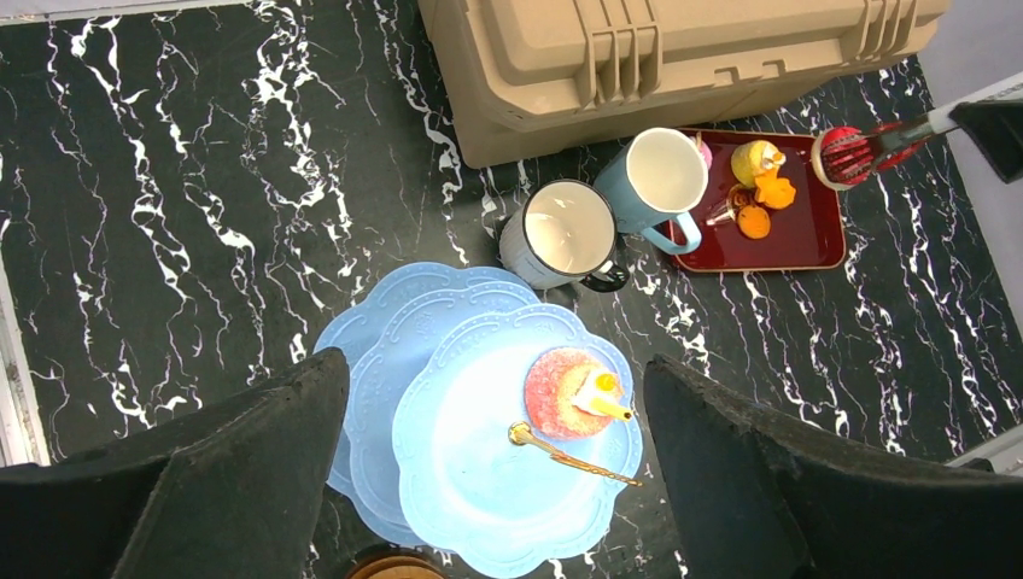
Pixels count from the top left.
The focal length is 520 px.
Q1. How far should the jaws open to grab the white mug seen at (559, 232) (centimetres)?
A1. 10.6 centimetres or so.

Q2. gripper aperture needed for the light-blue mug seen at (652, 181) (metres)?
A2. roughly 0.103 metres

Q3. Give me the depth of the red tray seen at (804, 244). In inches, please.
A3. 25.0 inches from the camera.

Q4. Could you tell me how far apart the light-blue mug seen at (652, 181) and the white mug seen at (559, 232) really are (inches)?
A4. About 3.9 inches apart.

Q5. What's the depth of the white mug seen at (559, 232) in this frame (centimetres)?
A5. Approximately 45.9 centimetres.

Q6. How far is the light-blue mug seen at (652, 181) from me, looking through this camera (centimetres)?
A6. That's 47.3 centimetres.

